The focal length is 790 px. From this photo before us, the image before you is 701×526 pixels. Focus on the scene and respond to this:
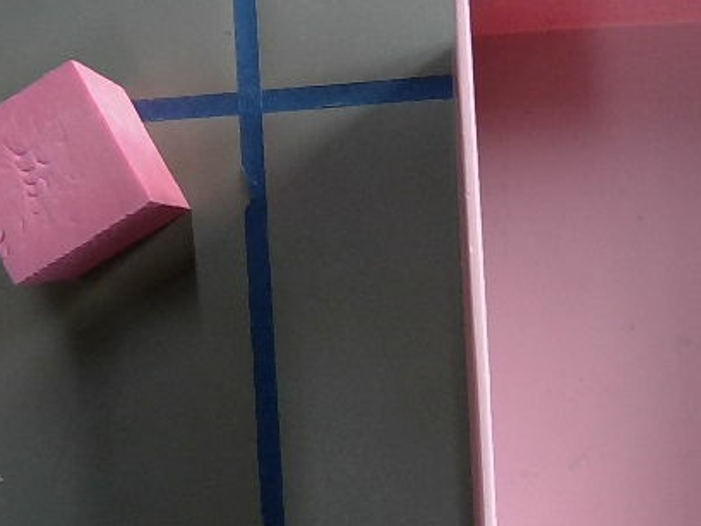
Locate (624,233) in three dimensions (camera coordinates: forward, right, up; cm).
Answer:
(33.1, 11.2, 1.2)

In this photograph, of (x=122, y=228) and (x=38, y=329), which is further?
(x=38, y=329)

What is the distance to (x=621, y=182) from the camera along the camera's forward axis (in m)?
0.33

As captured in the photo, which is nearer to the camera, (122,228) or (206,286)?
(122,228)

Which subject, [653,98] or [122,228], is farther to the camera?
[653,98]

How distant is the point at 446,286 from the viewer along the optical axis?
0.34 metres

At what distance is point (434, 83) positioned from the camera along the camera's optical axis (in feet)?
1.10

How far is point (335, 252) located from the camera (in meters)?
0.34

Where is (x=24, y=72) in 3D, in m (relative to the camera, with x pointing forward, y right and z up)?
(0.342, -0.145, 0.085)

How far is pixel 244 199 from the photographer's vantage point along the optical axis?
1.115 ft

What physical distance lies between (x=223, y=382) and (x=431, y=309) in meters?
0.09

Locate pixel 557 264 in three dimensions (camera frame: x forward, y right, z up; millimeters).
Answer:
(333, 85, 0)

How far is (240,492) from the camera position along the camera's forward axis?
343mm

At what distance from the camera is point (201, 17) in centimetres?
33.8

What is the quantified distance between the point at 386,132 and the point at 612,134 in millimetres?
93

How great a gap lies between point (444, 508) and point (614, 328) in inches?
4.02

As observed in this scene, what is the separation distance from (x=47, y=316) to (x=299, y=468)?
0.13 m

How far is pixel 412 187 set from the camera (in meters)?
0.34

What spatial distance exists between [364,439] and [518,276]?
0.09 meters

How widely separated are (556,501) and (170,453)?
0.16 metres

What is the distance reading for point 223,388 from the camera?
1.123ft
